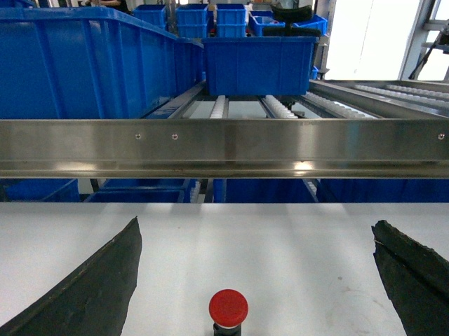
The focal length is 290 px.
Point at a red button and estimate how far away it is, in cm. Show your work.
Position in the image: (228, 308)
Endpoints: (209, 312), (248, 312)
Apparent span = 248 − 209 = 39 px
True span ≈ 3.7 cm
Distance = focal length × true span ÷ apparent span = 290 × 3.7 ÷ 39 = 27.5 cm
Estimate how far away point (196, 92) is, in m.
0.793
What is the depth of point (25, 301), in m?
0.360
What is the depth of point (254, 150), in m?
0.425
